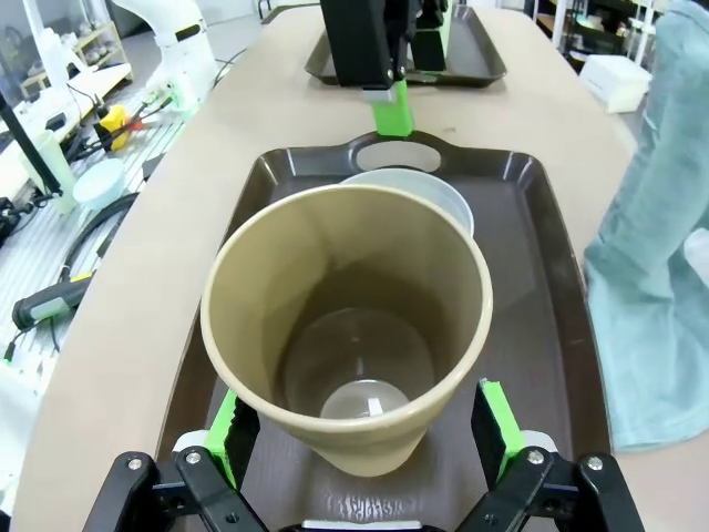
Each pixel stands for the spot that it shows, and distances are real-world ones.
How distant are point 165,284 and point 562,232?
0.35m

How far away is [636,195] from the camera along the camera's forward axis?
9.07 inches

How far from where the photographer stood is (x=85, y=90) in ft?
2.89

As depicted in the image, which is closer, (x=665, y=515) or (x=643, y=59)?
(x=665, y=515)

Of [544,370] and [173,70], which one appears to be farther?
[173,70]

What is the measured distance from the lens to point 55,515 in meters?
0.21

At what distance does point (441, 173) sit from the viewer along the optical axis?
386 millimetres

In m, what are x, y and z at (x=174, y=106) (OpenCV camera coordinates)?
(-0.418, -0.380, 0.788)

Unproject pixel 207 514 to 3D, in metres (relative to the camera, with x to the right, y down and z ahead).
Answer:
(-0.033, 0.052, 0.072)

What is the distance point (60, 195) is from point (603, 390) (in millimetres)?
813

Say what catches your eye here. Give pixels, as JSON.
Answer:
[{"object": "tall brown cup", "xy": [349, 321]}]

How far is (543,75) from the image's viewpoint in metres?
0.53

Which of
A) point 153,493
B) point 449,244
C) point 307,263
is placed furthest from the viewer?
point 307,263

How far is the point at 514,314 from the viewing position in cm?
28.9

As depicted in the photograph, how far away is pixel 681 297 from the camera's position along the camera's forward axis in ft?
0.88

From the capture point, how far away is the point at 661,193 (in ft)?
0.69

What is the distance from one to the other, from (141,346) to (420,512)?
0.25 m

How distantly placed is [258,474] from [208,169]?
33.9 centimetres
